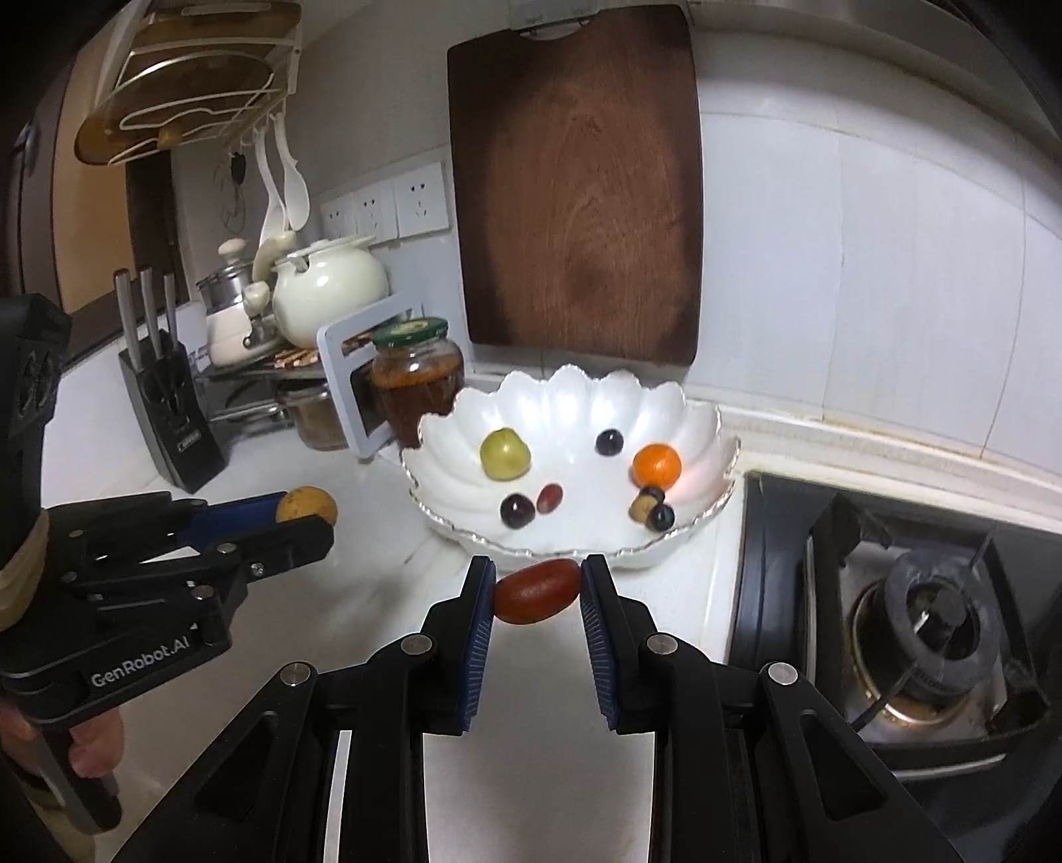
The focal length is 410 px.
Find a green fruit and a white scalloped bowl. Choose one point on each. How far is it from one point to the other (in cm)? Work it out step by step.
Green fruit: pixel (503, 453), depth ~ 37.4 cm
White scalloped bowl: pixel (558, 415), depth ~ 45.5 cm
Offset in the image plane ~ 7.0 cm
Depth offset = 45.5 - 37.4 = 8.1 cm
Total distance = sqrt(offset in the image plane**2 + depth offset**2) = sqrt(7.0**2 + 8.1**2) = 10.7 cm
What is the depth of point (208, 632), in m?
0.07
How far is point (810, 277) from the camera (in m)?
0.31
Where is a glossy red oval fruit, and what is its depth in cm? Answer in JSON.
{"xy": [539, 591], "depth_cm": 11.5}
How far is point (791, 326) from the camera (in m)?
0.34
